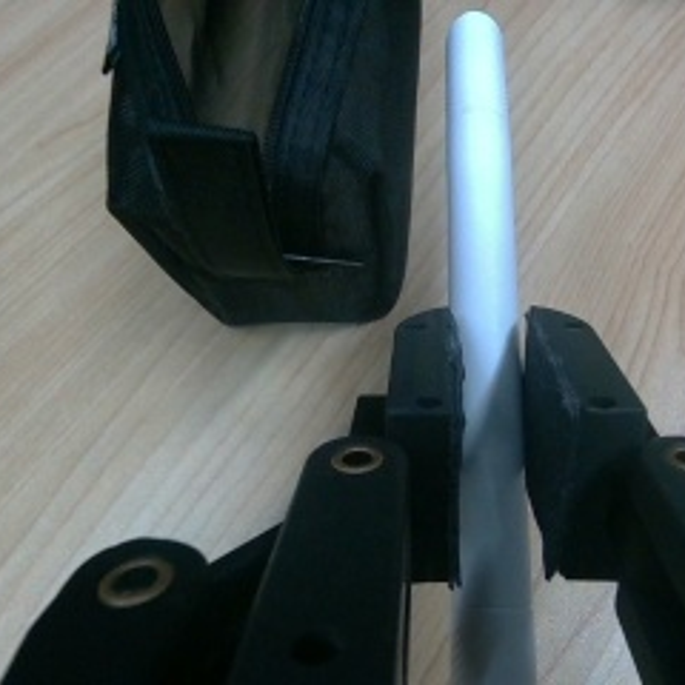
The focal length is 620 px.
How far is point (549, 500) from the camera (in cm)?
8.6
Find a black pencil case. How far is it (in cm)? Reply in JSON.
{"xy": [226, 186], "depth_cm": 10.9}
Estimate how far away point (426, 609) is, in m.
0.14
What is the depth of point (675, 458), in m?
0.07
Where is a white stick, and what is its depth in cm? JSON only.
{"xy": [492, 655], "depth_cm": 9.2}
